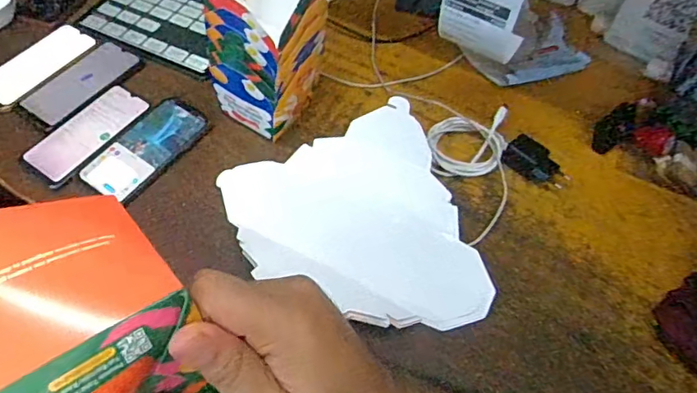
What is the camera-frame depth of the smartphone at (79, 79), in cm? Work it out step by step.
Edges: (34, 117), (126, 51)
Actual size parallel to the image plane ≈ 15.8 cm
Apparent size = √((126 − 34)² + (117 − 51)²) = 113 px
Focal length ≈ 530 px
Depth = focal length × actual size / apparent size = 530 × 15.8 / 113 = 74.1 cm
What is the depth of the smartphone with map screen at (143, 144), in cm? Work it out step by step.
Edges: (96, 191), (194, 108)
Actual size parallel to the image plane ≈ 16.1 cm
Apparent size = √((194 − 96)² + (191 − 108)²) = 128 px
Depth = focal length × actual size / apparent size = 530 × 16.1 / 128 = 66.7 cm
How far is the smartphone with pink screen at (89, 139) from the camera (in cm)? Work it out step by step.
Edges: (39, 173), (135, 96)
Actual size parallel to the image plane ≈ 15.9 cm
Apparent size = √((135 − 39)² + (173 − 96)²) = 123 px
Depth = focal length × actual size / apparent size = 530 × 15.9 / 123 = 68.5 cm
